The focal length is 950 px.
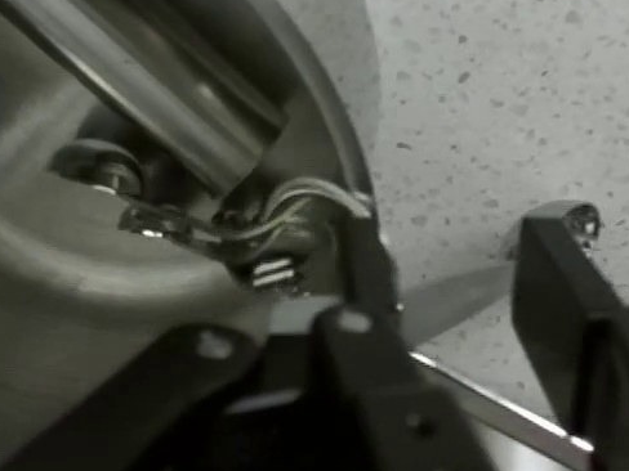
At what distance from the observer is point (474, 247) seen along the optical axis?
292 millimetres

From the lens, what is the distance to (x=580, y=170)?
274 mm

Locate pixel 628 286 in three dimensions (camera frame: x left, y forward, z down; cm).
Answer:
(-9.5, 29.2, 1.5)

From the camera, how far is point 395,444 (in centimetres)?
9.6

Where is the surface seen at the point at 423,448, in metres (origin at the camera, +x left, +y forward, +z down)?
(-0.011, 0.096, 0.021)

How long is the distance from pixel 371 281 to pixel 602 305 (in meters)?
0.033

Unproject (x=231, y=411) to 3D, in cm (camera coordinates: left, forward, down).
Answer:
(1.0, 11.4, 2.1)

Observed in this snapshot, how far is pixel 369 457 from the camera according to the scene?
0.094 m

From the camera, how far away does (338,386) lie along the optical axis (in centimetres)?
11.1

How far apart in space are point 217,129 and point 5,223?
0.335 feet

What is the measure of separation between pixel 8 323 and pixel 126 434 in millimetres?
189

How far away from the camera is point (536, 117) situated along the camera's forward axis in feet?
0.879

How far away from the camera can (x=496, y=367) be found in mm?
314

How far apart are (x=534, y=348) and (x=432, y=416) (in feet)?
0.235

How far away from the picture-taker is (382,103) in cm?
27.2

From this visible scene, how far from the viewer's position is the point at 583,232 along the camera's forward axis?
0.282 metres

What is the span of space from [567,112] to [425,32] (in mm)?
46

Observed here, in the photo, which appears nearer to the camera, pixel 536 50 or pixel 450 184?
pixel 536 50

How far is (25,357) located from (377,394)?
0.192 metres
